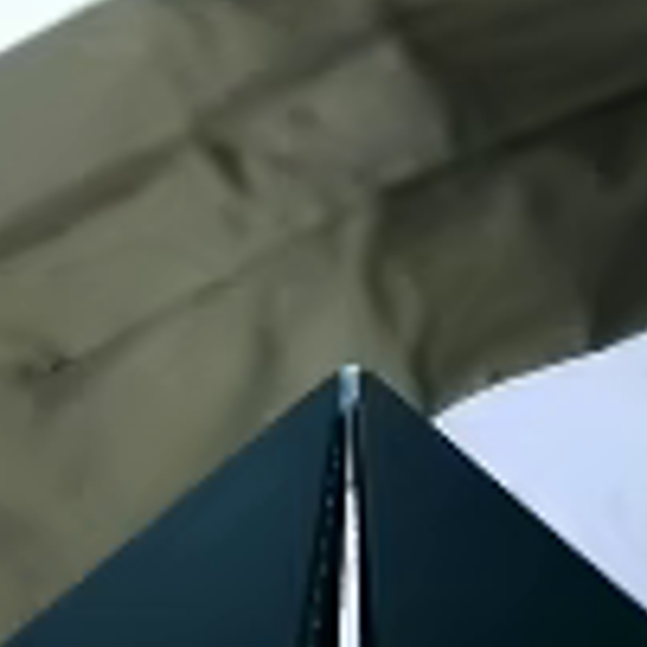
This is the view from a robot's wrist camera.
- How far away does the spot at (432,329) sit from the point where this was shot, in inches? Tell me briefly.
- Looking through the camera, the spot at (432,329) is about 22.0in away.
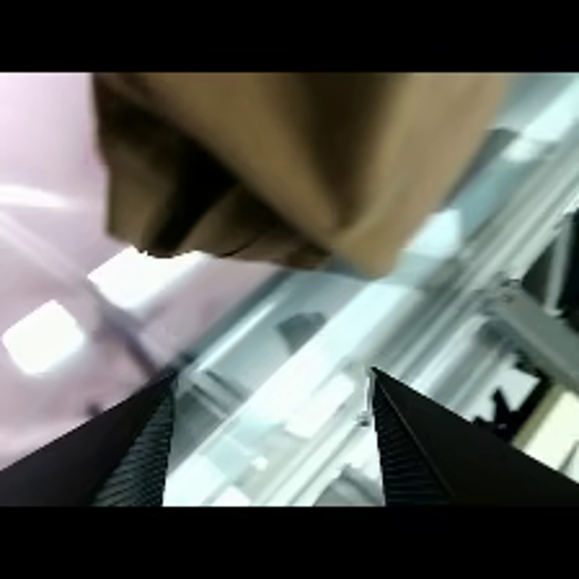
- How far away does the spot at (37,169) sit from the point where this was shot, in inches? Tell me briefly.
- Looking through the camera, the spot at (37,169) is about 7.0in away.
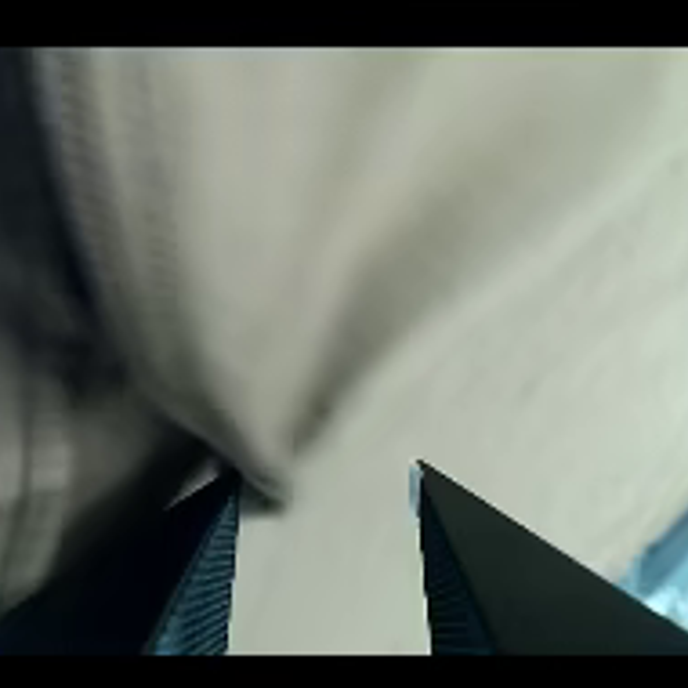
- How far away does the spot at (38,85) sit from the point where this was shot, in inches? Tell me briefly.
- Looking through the camera, the spot at (38,85) is about 5.5in away.
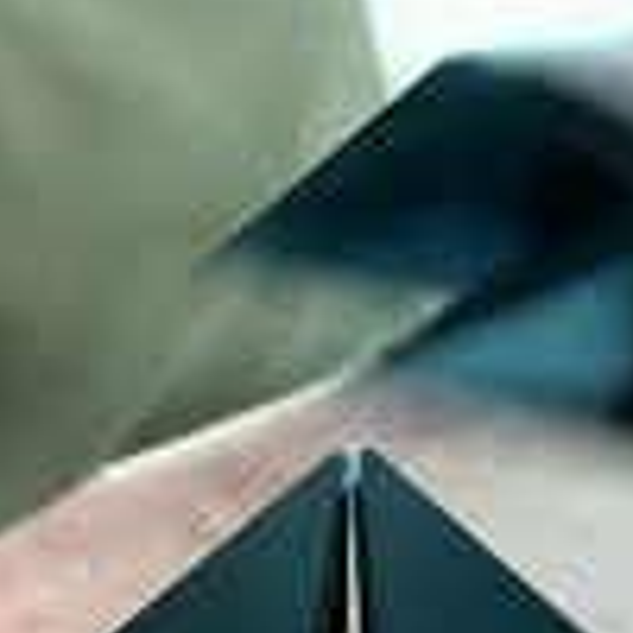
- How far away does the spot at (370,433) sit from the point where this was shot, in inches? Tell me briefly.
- Looking through the camera, the spot at (370,433) is about 22.1in away.
